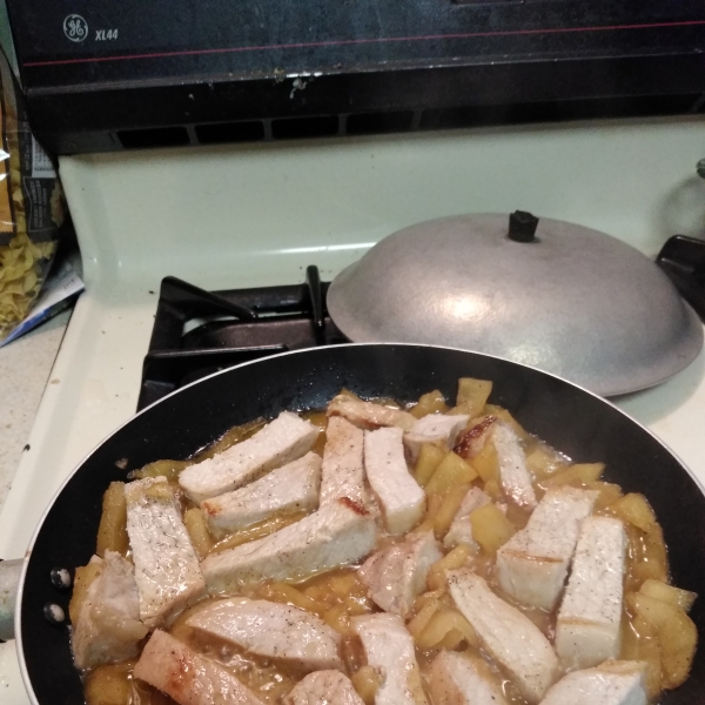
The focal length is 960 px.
Can you tell how far the cast iron burner grate at x=229, y=329 is from the camera?
[1] 74.5 centimeters
[2] 124.0 centimeters
[3] 44.7 centimeters
Answer:
[1]
Give me the depth of the metal pot lid at x=524, y=300.
[1] 67.0 centimeters
[2] 41.3 centimeters
Answer:
[1]
Say whether point x=495, y=249 sits closer to the lens than point x=400, y=558 does.
[1] Yes
[2] No
Answer:
[2]
What's the depth to point x=331, y=561?
[1] 33.3 centimeters
[2] 18.5 centimeters
[3] 107.7 centimeters
[4] 59.9 centimeters
Answer:
[4]
Estimate the camera's range to point x=14, y=502.
[1] 61.9 centimeters
[2] 33.7 centimeters
[3] 113.8 centimeters
[4] 209.1 centimeters
Answer:
[1]
Based on this photo, what's the distance between point x=14, y=502 and the cast iron burner grate at x=229, y=329?
[1] 21.0 centimeters
[2] 70.3 centimeters
[3] 38.4 centimeters
[4] 128.6 centimeters
Answer:
[1]
Between the metal pot lid at x=524, y=300 and point x=495, y=249, what's the distance?
[1] 2.5 centimeters
[2] 5.2 centimeters
Answer:
[2]
